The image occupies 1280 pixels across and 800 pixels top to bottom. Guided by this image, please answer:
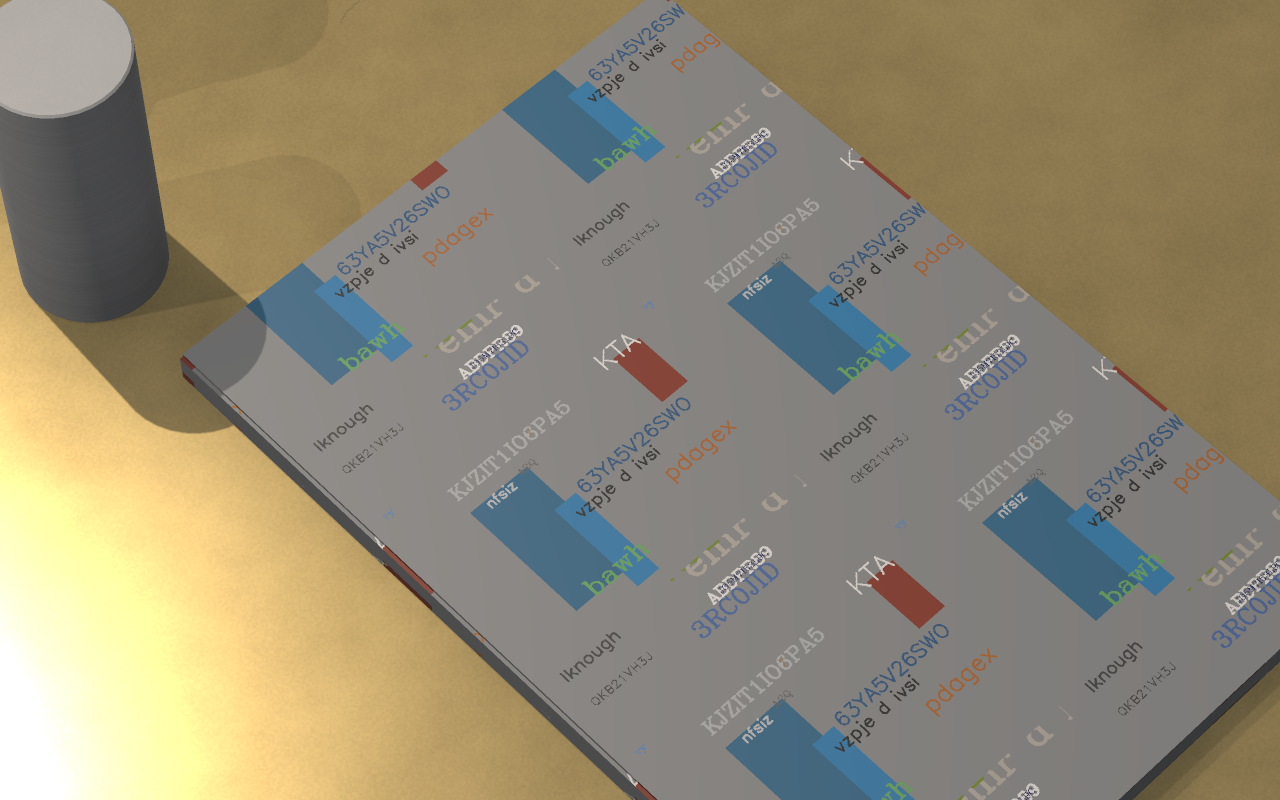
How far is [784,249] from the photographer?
37.63 inches

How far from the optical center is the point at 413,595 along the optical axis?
35.96 inches

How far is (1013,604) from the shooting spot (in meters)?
0.903

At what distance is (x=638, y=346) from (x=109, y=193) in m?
0.135

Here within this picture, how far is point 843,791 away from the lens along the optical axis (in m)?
0.877

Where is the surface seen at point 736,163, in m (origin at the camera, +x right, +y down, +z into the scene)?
(0.025, -0.060, 0.969)

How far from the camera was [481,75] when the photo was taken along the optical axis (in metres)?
0.995

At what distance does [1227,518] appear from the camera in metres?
0.916

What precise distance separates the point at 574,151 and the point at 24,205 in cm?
14.4

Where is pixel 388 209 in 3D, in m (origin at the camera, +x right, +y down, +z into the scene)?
(-0.064, -0.048, 0.961)

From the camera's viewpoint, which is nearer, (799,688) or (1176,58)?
(799,688)

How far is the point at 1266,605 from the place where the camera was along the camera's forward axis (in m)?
0.904

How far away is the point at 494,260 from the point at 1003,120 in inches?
5.55

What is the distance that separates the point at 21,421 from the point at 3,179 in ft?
0.207

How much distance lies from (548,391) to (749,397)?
49mm

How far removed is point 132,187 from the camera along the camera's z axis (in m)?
0.916

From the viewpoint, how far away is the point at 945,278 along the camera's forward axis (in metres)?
0.952

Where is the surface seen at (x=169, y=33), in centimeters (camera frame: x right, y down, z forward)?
(-12.4, -9.6, 100.1)

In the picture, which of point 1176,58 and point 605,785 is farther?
point 1176,58

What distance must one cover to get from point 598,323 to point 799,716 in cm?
11.9
